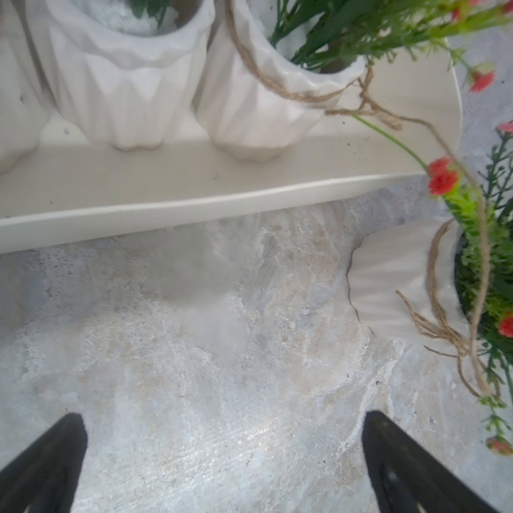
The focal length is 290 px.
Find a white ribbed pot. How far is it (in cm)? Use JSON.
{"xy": [123, 81], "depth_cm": 13.0}
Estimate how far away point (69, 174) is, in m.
0.176
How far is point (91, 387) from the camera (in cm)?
17.0
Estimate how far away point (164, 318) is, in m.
0.189
